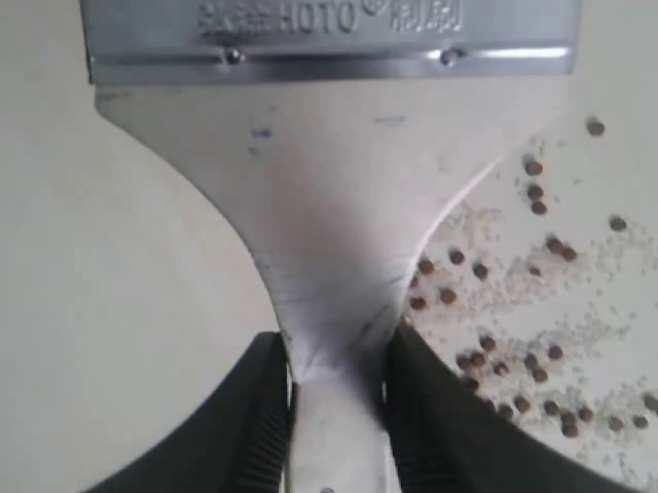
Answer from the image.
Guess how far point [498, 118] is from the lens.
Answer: 10.3 cm
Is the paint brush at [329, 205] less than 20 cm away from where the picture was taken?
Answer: yes
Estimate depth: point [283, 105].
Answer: 9.9 cm
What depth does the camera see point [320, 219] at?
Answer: 10.2 cm
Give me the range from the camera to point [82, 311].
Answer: 26.3 cm
